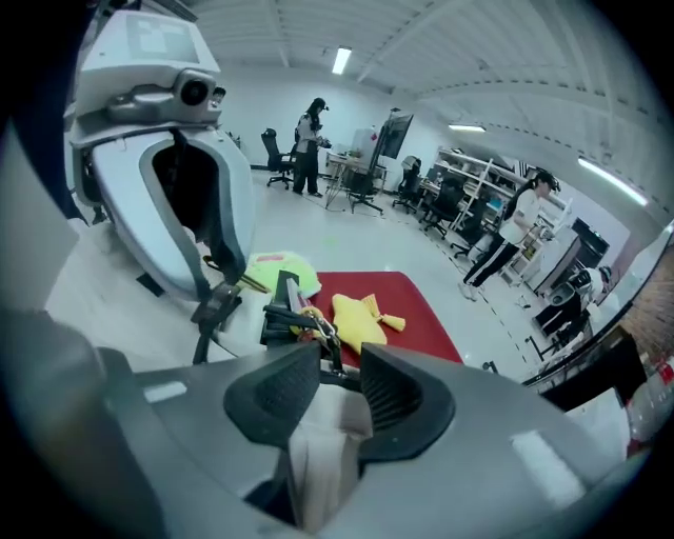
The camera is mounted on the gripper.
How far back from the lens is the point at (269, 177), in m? 3.309 m
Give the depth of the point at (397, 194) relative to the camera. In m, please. 4.494 m
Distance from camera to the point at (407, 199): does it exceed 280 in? no
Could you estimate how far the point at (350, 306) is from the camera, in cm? 19.1 cm
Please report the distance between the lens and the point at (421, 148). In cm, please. 359.1 cm
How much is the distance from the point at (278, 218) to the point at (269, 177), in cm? 222.4 cm
